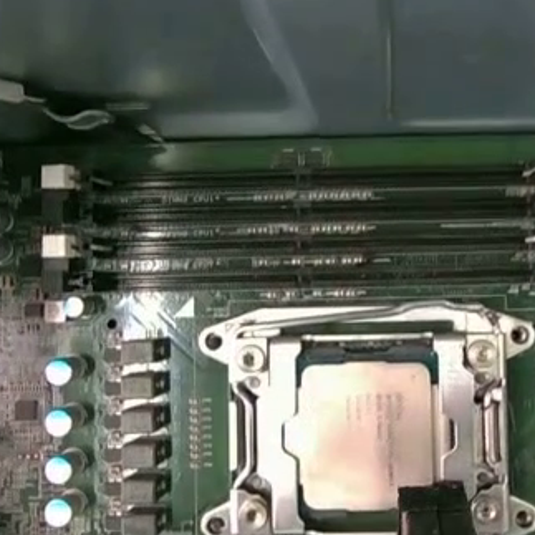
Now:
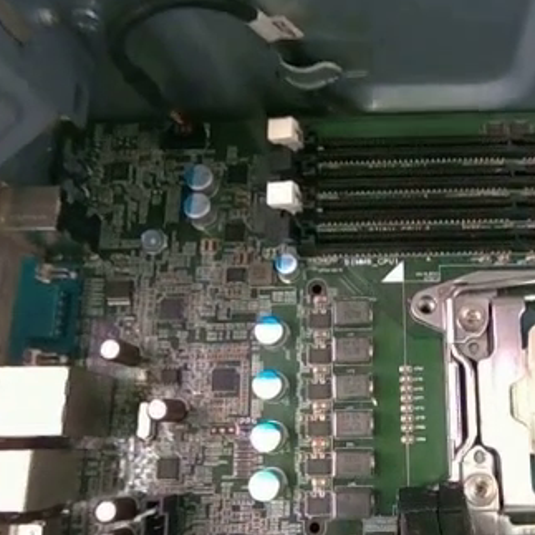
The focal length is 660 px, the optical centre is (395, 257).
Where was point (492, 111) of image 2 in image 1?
[289, 137]
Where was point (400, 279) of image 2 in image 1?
[190, 314]
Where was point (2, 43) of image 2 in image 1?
out of view
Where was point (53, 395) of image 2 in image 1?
out of view
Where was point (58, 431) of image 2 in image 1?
out of view
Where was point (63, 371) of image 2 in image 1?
out of view
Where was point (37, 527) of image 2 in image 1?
out of view
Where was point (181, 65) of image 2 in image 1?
out of view
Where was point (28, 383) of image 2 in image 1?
out of view
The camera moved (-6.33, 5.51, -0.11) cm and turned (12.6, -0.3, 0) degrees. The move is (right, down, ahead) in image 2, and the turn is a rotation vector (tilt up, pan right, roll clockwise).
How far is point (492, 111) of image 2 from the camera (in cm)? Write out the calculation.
In image 1: (289, 137)
Lens distortion: small
With the camera's turn undone = (289, 137) rotated by (-12.6, 0.3, 0) degrees = (294, 283)
Disparity in x = 294 - 492 = -198 px
Pixels from centre = 294 - 395 = -101 px
Depth = (focal length * move right - pixels from centre * move ahead) / disparity = (660 * (-6.33) - (-101) * (-0.11)) / (-198) = (-4177.8 - 11.11) / (-198) = -4188.91 / (-198) = 21.2 cm
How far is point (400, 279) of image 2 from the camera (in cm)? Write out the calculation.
In image 1: (190, 314)
Lens distortion: small
With the camera's turn undone = (190, 314) rotated by (-12.6, 0.3, 0) degrees = (185, 465)
Disparity in x = 185 - 400 = -215 px
Pixels from centre = 185 - 395 = -210 px
Depth = (focal length * move right - pixels from centre * move ahead) / disparity = (660 * (-6.33) - (-210) * (-0.11)) / (-215) = (-4177.8 - 23.1) / (-215) = -4200.9 / (-215) = 19.5 cm
